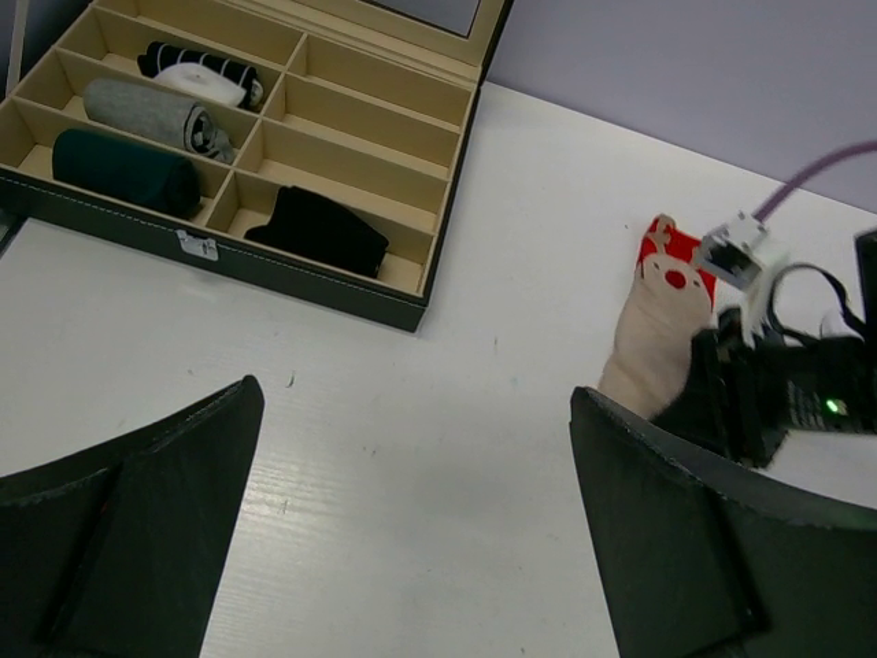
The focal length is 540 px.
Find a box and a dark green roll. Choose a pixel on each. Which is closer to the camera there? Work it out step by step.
Box: at (363, 117), depth ≈ 48.5 cm
Dark green roll: at (147, 177), depth ≈ 37.6 cm
Depths: 37.6 < 48.5
Closer: dark green roll
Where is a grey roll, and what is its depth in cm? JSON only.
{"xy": [171, 119], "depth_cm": 39.6}
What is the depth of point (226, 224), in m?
0.421
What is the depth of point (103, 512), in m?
0.079
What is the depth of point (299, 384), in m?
0.392
